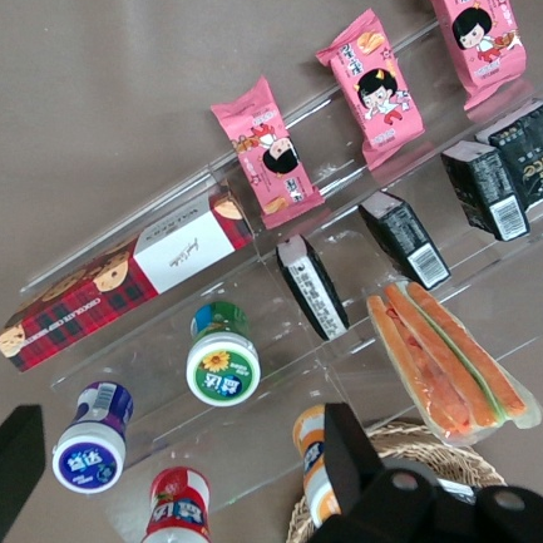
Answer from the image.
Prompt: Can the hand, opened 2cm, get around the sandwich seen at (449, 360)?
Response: No

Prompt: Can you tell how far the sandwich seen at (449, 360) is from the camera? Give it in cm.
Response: 30.4cm

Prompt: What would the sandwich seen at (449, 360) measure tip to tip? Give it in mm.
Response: 120mm

